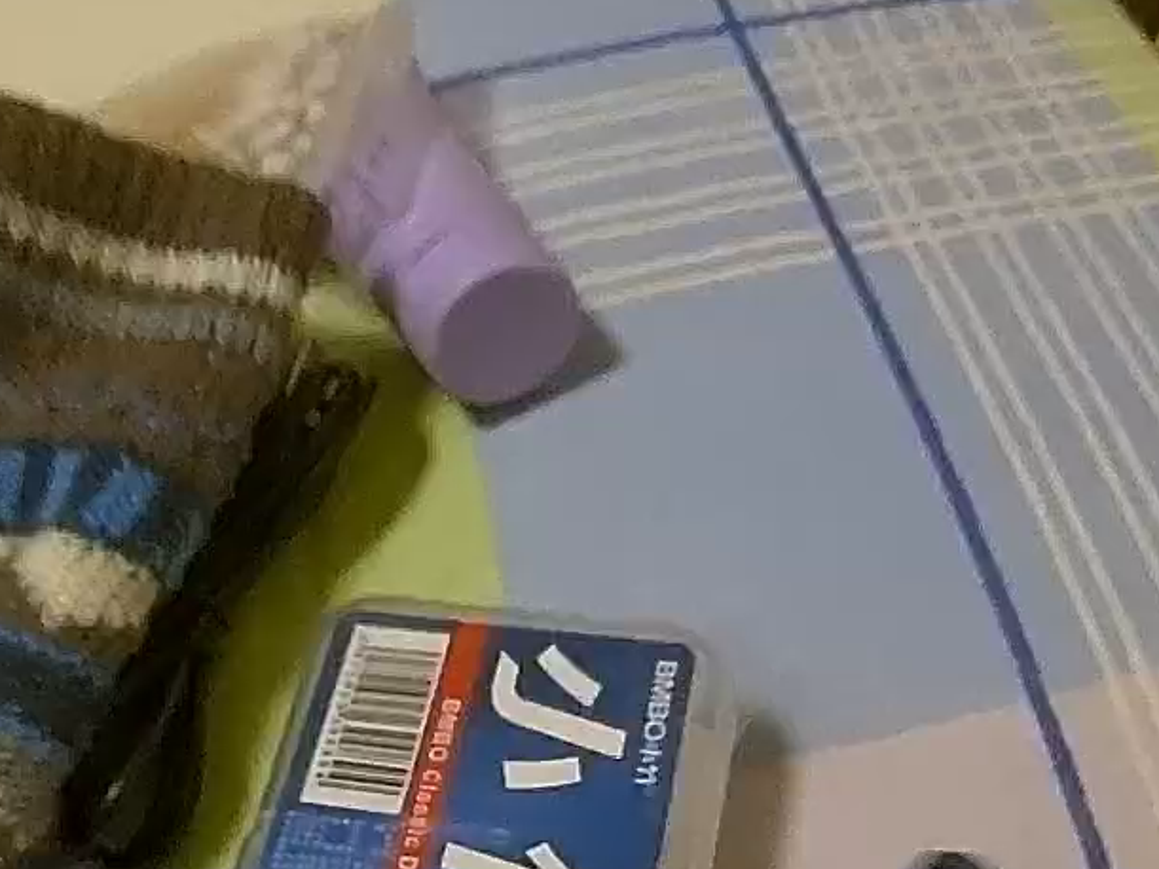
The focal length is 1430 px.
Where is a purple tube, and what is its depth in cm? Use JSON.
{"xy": [486, 308], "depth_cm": 23.2}
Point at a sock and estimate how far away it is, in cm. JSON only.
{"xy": [12, 351], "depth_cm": 21.5}
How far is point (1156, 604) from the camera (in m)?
0.21
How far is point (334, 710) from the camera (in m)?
0.18
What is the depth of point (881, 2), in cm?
30.4
